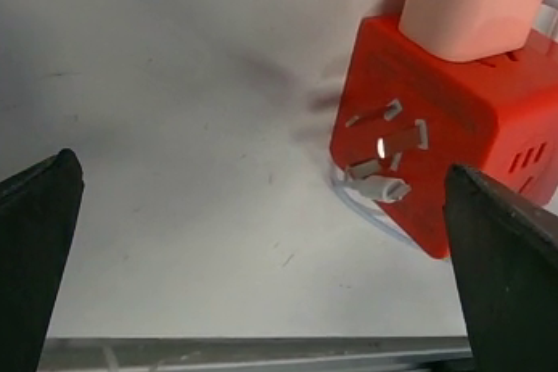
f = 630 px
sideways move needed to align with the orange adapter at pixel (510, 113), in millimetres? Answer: Something like 67 millimetres right.
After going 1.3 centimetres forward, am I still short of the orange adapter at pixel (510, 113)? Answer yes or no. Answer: yes
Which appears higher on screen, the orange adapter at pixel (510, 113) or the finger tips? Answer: In the picture, the orange adapter at pixel (510, 113) appears higher than the finger tips.
